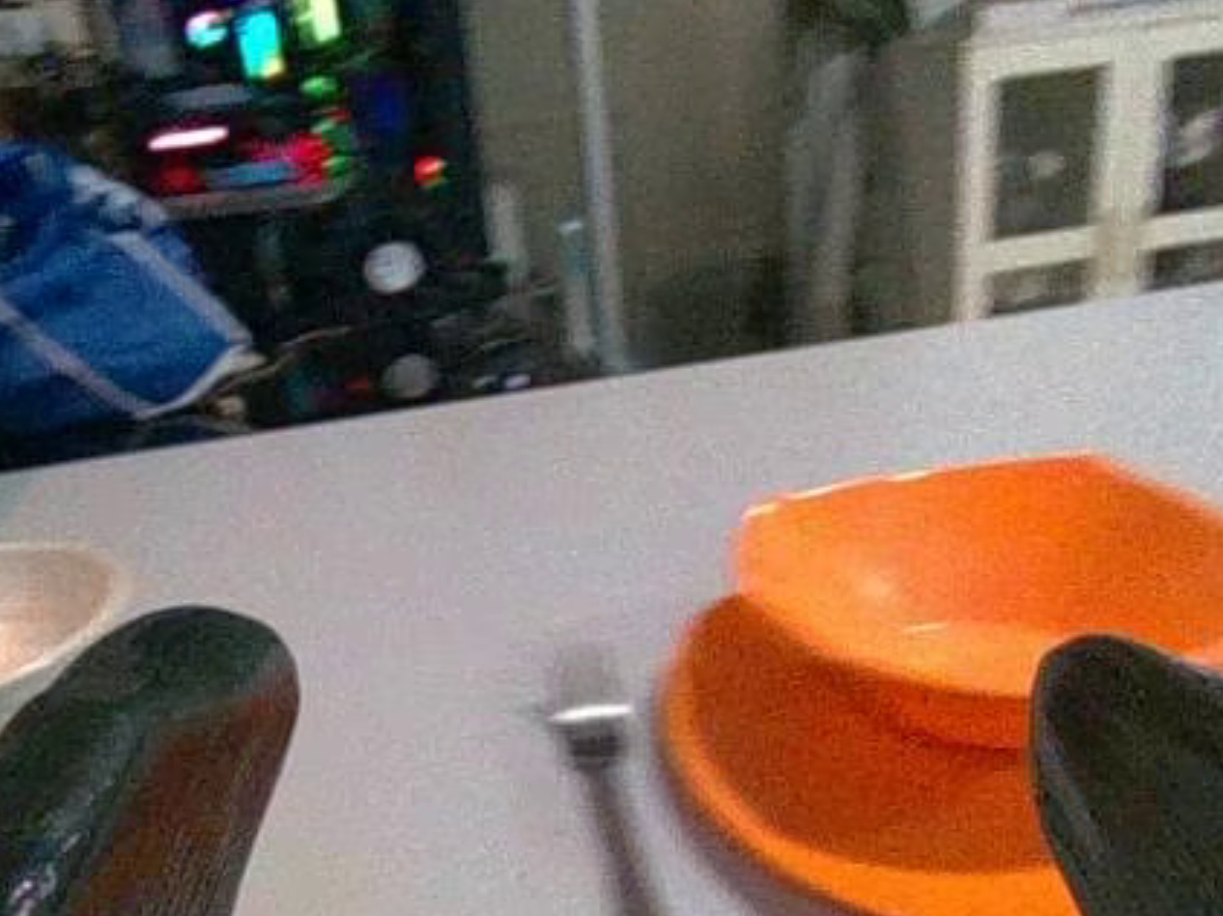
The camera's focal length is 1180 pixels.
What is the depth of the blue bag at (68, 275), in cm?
95.3
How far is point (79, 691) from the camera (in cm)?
7.9
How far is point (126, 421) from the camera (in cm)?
93.6
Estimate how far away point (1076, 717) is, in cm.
9.5
